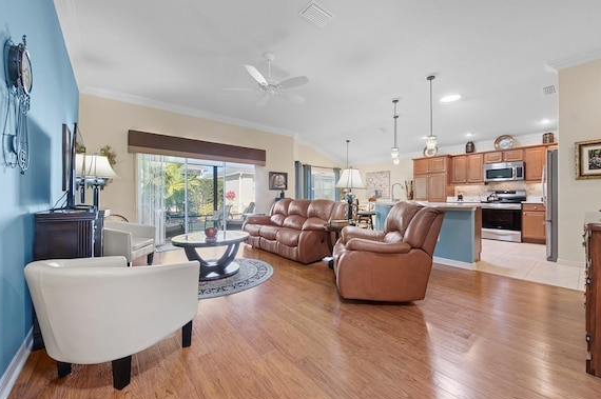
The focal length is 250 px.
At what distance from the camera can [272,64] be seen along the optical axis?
360 cm

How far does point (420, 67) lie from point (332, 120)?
2609mm

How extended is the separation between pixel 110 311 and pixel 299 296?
1630 millimetres

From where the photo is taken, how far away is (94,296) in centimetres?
120

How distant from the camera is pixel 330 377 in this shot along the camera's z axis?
4.42 feet

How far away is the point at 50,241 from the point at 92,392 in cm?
108

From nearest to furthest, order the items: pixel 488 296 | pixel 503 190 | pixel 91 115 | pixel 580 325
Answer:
pixel 580 325, pixel 488 296, pixel 91 115, pixel 503 190

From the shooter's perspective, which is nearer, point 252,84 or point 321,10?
point 321,10

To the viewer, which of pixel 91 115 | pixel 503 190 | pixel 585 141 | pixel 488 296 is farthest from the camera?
pixel 503 190

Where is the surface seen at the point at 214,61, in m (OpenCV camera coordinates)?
(-1.19, -1.92, 3.55)

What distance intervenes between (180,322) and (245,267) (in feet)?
6.55

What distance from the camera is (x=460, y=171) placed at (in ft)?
21.3

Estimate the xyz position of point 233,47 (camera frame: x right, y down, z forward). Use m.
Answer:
(-0.84, -1.92, 3.24)

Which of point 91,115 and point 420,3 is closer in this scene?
point 420,3

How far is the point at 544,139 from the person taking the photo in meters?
5.31

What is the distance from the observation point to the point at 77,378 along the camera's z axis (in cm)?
139

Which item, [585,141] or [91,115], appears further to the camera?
[91,115]

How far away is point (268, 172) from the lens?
6539mm

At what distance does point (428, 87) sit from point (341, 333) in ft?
14.1

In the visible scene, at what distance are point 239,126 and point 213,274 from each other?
397 cm

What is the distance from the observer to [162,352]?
1623 mm

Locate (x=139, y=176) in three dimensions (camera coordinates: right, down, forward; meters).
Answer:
(-3.01, -0.42, 4.73)

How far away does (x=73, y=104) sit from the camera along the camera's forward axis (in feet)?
12.1
